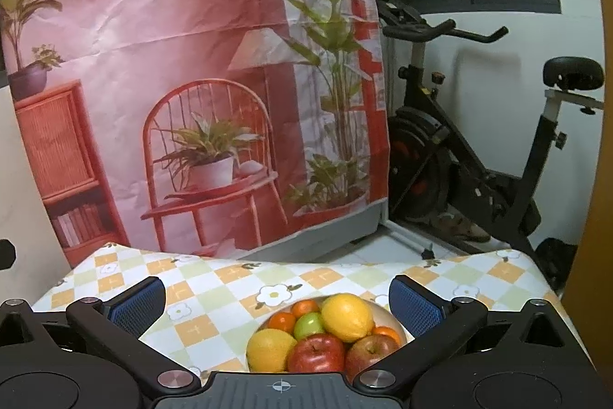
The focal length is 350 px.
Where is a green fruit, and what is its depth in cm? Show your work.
Position in the image: (309, 323)
Opposite edges: (293, 330), (321, 321)
Span in the image = sqrt((321 - 293)^2 + (330 - 321)^2) = 29 px
True span ≈ 3.6 cm
Depth = focal length * true span / span in the image = 350 * 3.6 / 29 = 43.4 cm
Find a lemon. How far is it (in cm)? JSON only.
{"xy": [345, 313], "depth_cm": 37.2}
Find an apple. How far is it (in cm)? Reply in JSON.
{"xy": [320, 352], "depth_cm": 33.7}
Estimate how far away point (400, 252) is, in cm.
139.7
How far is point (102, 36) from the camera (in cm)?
77.7
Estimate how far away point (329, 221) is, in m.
1.329
